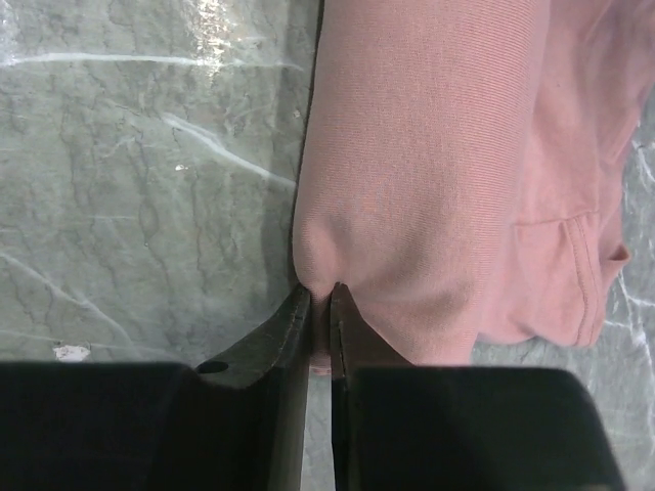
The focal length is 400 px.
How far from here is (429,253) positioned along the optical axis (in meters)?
0.141

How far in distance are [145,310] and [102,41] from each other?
0.083m

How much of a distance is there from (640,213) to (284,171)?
0.247m

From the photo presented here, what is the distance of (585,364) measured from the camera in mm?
274

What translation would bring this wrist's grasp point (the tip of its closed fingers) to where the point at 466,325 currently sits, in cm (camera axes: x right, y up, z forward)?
(5.5, -1.3, 0.2)

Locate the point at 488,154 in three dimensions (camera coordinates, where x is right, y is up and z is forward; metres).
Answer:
(0.052, 0.030, 0.137)

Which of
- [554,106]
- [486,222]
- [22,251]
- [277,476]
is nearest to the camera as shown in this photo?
[277,476]

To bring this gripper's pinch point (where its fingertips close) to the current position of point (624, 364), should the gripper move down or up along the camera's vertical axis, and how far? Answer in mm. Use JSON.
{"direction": "down", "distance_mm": 73}

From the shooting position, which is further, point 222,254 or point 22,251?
point 222,254

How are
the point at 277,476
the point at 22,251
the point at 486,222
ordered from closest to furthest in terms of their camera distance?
1. the point at 277,476
2. the point at 22,251
3. the point at 486,222

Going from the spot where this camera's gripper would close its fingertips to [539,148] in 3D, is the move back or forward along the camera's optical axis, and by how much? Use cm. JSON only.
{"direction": "forward", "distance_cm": 4.3}

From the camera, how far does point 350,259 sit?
145 millimetres

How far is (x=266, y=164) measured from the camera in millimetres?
142

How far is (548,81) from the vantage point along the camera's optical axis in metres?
0.183

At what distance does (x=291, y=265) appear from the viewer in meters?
0.155

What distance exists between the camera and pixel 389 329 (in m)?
0.152

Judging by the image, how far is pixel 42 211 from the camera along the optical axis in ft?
0.378

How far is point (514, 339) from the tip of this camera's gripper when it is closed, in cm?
13.4

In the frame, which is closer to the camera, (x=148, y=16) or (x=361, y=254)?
(x=148, y=16)

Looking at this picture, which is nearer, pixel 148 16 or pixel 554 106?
pixel 148 16

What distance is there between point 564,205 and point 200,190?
18.1 cm

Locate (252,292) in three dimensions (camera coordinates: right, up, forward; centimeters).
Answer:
(-3.1, -1.8, 15.1)

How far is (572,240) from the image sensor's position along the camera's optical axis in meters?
0.218

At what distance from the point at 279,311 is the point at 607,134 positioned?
0.206 meters

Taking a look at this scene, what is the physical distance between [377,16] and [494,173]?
0.065 m

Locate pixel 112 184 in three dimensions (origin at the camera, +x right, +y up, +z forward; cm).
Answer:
(-6.8, 1.8, 12.2)

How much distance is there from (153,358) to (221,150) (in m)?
0.076
